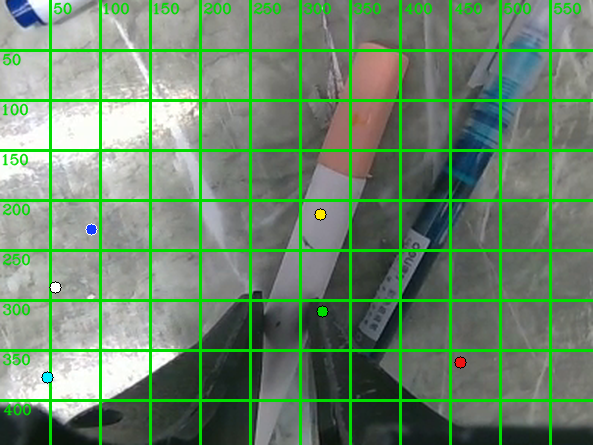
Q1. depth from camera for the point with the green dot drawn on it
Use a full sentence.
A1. The depth of the point with the green dot drawn on it is 12.9 cm.

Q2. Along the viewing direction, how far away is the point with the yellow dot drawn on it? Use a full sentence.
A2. The distance from the camera to the point with the yellow dot drawn on it comes out to 14.7 cm.

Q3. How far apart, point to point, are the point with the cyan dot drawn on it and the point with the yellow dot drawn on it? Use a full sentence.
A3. Straight-line distance, the point with the cyan dot drawn on it to the point with the yellow dot drawn on it: 8.5 cm.

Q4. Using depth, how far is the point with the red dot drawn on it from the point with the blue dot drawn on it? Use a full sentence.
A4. The point with the blue dot drawn on it lies at a distance from the point with the red dot drawn on it of about 10.7 cm.

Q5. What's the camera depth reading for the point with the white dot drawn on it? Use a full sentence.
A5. Looking through the camera, the point with the white dot drawn on it is about 15.2 cm away.

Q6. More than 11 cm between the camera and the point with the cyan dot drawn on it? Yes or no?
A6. Yes.

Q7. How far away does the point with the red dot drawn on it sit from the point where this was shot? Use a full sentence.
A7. The camera sees the point with the red dot drawn on it at a depth of 16.7 cm.

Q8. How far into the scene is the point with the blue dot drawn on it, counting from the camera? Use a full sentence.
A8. Along the camera's viewing axis, the point with the blue dot drawn on it is 15.0 cm out.

